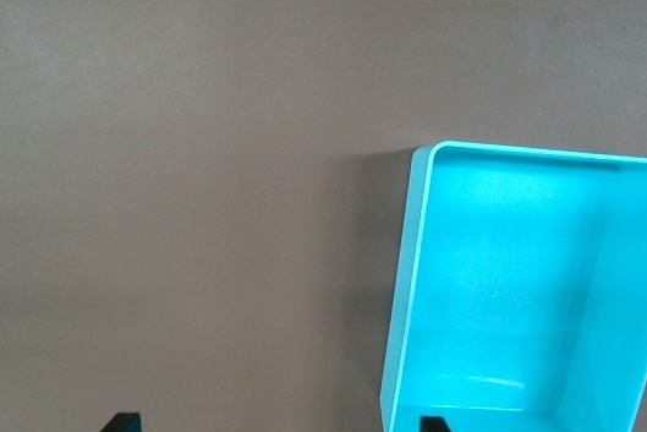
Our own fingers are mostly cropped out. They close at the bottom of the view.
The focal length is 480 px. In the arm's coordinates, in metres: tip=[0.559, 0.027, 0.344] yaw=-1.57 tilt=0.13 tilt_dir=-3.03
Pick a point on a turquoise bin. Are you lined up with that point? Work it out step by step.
Turquoise bin: at (542, 257)
Spot straight below the gripper: (297, 229)
Offset right in the image ≈ 0.268 m
Offset up in the image ≈ -0.036 m
Image right, in the arm's axes = (cos(yaw), sin(yaw)) = (cos(-1.57), sin(-1.57)) = (0.001, -1.000)
Image up, in the arm's axes = (-sin(yaw), cos(yaw)) = (1.000, 0.001)
Move = offset right × image right + offset up × image up = 0.268 × (0.001, -1.000) + (-0.036) × (1.000, 0.001) = (-0.036, -0.268) m
Target = tip + move = (0.559, 0.027) + (-0.036, -0.268) = (0.523, -0.241) m
Length of the move = √((-0.036)² + (-0.268)²) = 0.270 m
Lined up (within 0.02 m)? 0.270 ≥ 0.02, so no
